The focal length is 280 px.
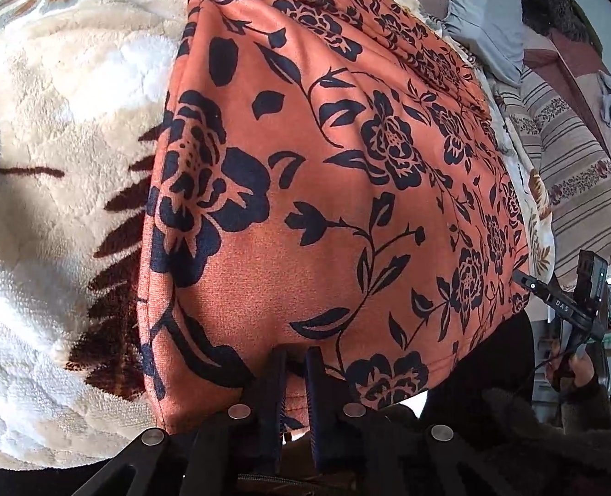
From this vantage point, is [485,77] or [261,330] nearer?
[261,330]

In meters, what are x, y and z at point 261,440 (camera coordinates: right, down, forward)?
(-0.011, 0.049, 0.061)

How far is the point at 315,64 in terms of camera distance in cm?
11.2

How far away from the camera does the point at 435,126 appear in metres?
0.182

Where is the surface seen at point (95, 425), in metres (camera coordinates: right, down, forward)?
(-0.066, 0.054, 0.058)

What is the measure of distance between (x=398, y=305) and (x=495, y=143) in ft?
1.170

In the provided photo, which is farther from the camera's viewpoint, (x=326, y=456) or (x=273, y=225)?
(x=273, y=225)

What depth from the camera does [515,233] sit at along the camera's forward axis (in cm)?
30.9

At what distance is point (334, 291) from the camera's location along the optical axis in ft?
0.351

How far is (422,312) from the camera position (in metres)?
0.141

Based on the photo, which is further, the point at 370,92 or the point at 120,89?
the point at 370,92

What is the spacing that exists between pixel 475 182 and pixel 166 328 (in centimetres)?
26.4

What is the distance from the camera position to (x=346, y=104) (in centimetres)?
12.0

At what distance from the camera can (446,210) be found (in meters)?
0.169

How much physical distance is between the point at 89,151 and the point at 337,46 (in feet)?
0.535

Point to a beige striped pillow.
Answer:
[584, 184]

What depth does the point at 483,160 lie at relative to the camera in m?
0.250
